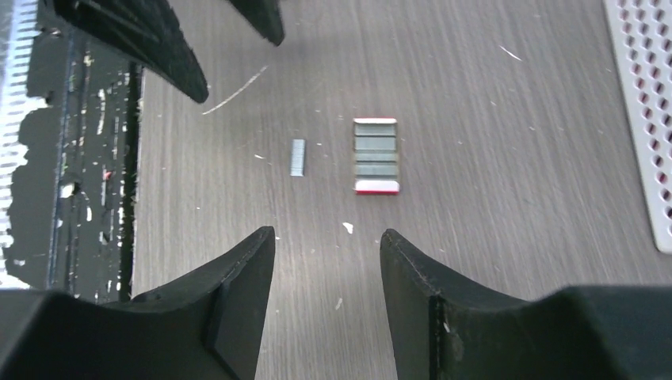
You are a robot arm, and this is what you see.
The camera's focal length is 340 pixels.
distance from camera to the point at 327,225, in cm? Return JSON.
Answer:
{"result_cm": 30.3}
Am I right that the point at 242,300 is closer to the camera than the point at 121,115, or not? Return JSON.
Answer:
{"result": true}
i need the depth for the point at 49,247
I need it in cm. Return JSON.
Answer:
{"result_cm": 30.1}
